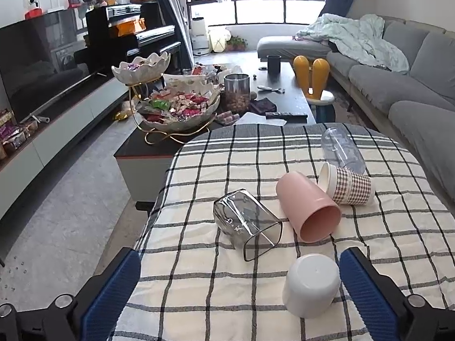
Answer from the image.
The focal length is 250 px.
Rebuilding this photo as paper cutout layers, should the patterned cup located at (348, 187) be placed in front of the white cup located at (313, 282)?
Options: no | yes
no
With y measured downward from the top of the image, whose center has the higher y number, the patterned cup located at (348, 187) or the white cup located at (313, 282)?
Options: the white cup | the patterned cup
the white cup
If this picture were rotated 90 degrees clockwise, which of the white cup located at (313, 282) or the pink cup located at (310, 211) would be further left?
Options: the pink cup | the white cup
the white cup
In normalised coordinates running from -1 at the right edge to +1 at the left edge, is the pink cup located at (310, 211)'s horizontal coordinate positive or negative?
Options: negative | positive
negative
